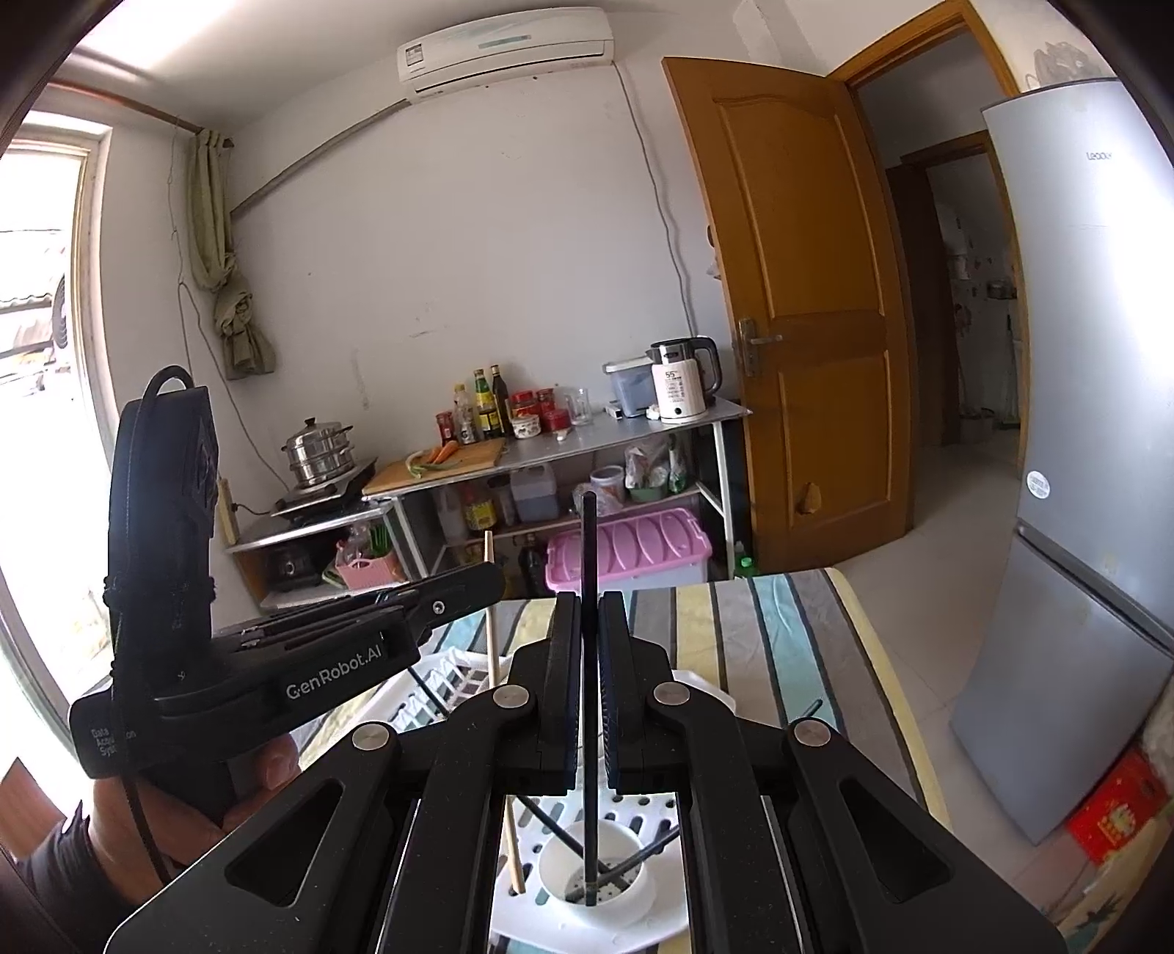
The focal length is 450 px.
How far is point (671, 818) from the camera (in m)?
0.275
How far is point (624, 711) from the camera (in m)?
0.077
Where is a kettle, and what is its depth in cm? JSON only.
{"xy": [679, 376], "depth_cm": 123.6}
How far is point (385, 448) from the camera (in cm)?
168.4
